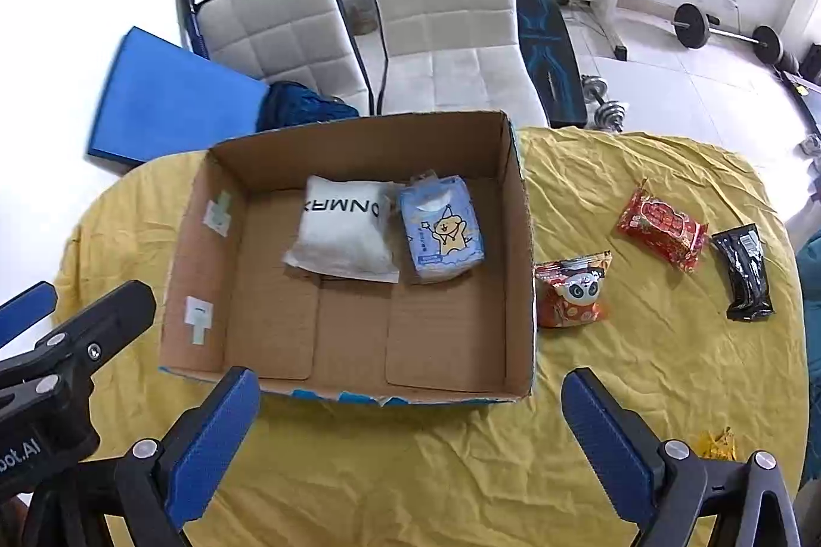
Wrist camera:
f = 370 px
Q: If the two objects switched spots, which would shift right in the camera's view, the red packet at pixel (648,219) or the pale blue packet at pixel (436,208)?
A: the pale blue packet
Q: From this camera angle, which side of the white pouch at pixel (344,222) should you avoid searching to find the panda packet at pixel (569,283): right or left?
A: left
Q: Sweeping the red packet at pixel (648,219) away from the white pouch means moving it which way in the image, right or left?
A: right
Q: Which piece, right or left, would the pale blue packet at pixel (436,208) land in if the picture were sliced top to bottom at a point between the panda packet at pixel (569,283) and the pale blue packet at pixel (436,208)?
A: left
